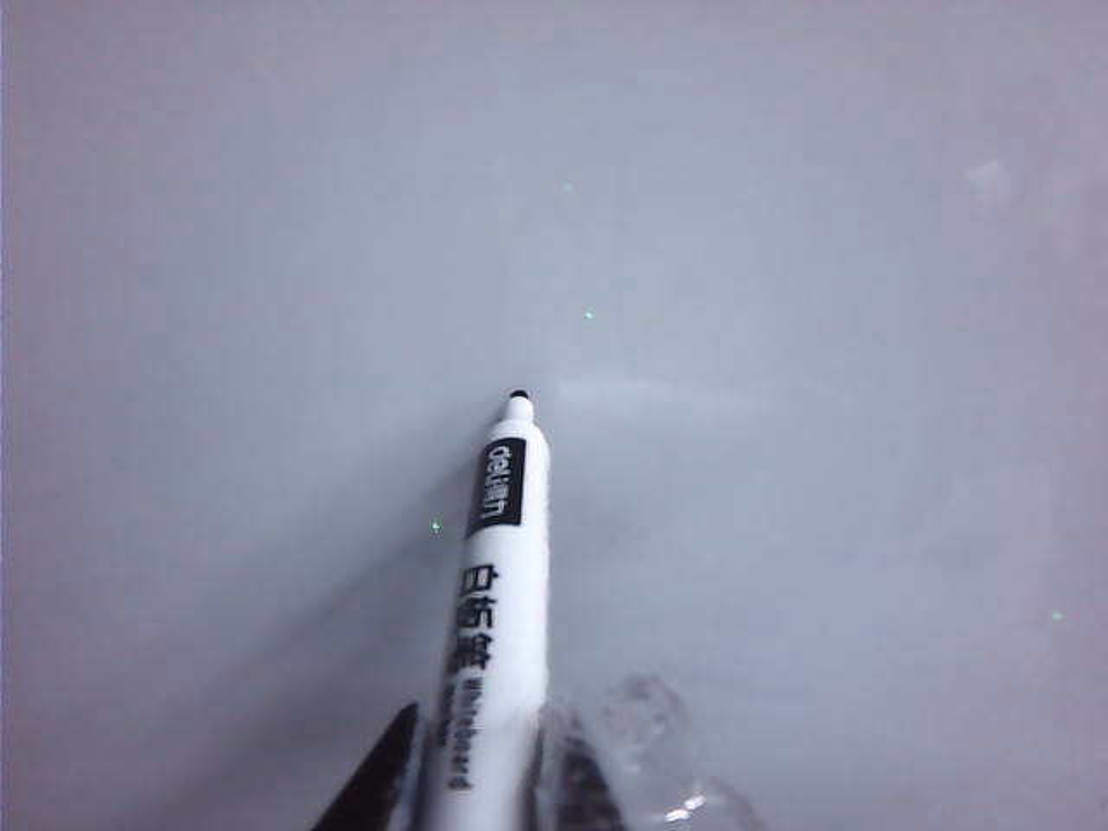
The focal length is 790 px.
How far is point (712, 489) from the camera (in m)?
0.167
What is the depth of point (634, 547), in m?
0.171
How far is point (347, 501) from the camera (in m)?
0.192
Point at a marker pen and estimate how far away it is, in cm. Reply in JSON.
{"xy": [482, 736], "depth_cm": 9.2}
